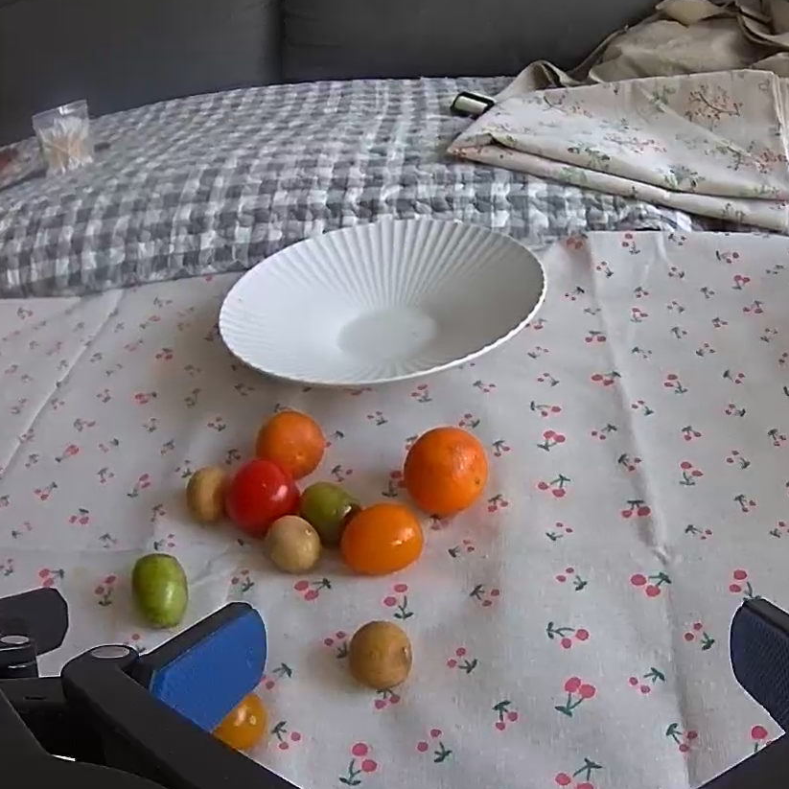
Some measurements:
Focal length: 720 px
Question: On a slide of this picture viewed from its reverse side, which way from the orange tomato near x=383, y=536 is the green fruit near x=160, y=588, left or right?
Answer: Right.

Question: From this camera angle, which side of the orange tomato near x=383, y=536 should you avoid searching to find the green fruit near x=160, y=588: right or left?
Answer: Right.

